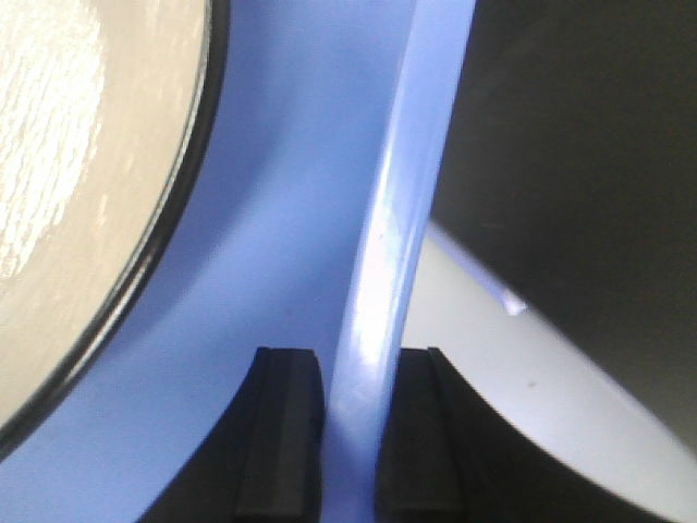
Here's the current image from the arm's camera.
nearer item, pixel column 491, row 455 vs pixel column 551, row 204:
pixel column 491, row 455
pixel column 317, row 31 z distance from camera:
19.0 cm
depth at pixel column 387, row 253:
9.6 cm
closer to viewer pixel column 308, row 121 vs pixel column 317, row 396:
pixel column 317, row 396
true distance pixel column 281, row 368 to pixel column 317, row 31:
13.5 cm
pixel column 281, row 368 depth value:
9.6 cm
straight-line distance pixel column 551, row 204 to pixel column 387, row 253:
26.5 cm
